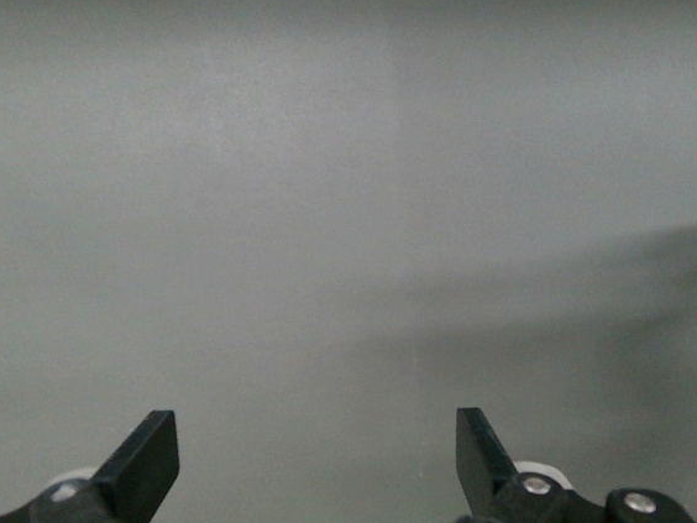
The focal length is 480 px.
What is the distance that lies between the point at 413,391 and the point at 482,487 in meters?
0.51

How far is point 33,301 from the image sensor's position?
600mm

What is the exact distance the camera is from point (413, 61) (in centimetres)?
54.5

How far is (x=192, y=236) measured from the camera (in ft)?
1.91

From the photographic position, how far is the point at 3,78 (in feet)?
1.81

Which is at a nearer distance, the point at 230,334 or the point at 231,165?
the point at 231,165

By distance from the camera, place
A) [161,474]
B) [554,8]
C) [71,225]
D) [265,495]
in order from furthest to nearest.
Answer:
[265,495] → [71,225] → [554,8] → [161,474]

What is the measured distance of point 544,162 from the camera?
1.849 ft

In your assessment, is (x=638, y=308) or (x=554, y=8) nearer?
(x=554, y=8)

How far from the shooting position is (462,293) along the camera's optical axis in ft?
1.94

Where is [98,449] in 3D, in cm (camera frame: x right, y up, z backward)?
(-33.4, -25.1, -63.5)

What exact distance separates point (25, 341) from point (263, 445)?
13.16 inches

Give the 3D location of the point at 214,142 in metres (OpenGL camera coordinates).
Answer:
(-0.158, 0.140, -0.564)

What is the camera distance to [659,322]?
59.6cm

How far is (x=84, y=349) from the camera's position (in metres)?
0.61

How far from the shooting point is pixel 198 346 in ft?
2.00

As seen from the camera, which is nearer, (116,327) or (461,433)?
(461,433)

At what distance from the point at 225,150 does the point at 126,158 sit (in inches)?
4.71

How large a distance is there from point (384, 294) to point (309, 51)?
29.9 centimetres

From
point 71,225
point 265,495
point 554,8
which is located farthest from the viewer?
point 265,495

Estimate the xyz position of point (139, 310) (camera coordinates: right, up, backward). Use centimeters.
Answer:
(-26.4, -6.2, -60.1)

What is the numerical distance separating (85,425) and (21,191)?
0.31 metres

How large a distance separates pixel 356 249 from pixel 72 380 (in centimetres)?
40.7
